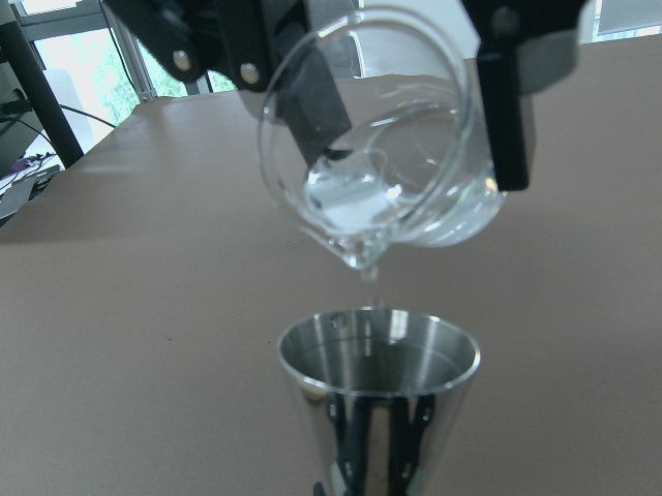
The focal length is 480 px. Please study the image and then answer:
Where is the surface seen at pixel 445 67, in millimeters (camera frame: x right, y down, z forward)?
(28, -46, 119)

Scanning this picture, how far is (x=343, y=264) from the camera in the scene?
0.492 metres

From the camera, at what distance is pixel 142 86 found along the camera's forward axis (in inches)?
42.77

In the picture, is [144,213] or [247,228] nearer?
[247,228]

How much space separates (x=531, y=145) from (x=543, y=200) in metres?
0.461

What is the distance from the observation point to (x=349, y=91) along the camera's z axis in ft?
0.403

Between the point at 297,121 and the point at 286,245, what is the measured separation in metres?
0.416

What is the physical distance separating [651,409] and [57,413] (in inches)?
17.17

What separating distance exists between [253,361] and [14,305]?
305 millimetres

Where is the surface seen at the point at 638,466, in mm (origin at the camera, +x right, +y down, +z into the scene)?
(183, 128, 284)

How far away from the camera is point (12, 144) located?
32.32 inches

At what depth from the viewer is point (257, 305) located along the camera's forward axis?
459mm

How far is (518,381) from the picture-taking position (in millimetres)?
346

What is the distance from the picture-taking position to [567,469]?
0.949 ft

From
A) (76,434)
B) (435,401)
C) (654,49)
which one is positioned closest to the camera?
(435,401)

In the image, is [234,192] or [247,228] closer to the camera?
[247,228]

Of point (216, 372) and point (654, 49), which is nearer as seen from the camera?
point (216, 372)

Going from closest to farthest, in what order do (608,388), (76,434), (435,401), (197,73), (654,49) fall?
(435,401), (197,73), (608,388), (76,434), (654,49)

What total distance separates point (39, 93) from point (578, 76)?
3.013 ft

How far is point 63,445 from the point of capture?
1.179ft

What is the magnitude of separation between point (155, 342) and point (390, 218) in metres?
0.376

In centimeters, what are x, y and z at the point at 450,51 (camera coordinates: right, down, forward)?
(4.0, -6.6, 16.0)

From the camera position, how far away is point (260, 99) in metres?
0.124
